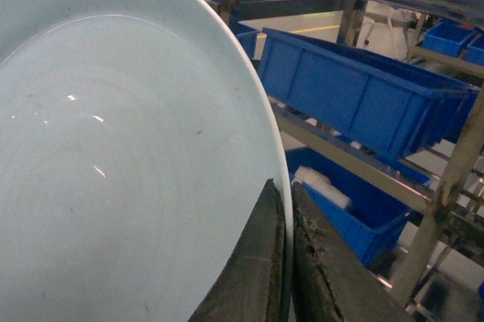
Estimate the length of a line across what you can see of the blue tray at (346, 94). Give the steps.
Physical span ≈ 54.2 cm
Edge pixels: (260, 66), (453, 129)
Span in pixels = sqrt((453 - 260)^2 + (129 - 66)^2) = 203 px
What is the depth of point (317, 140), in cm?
86.4
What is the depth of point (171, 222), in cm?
11.7
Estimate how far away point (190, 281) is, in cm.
10.9
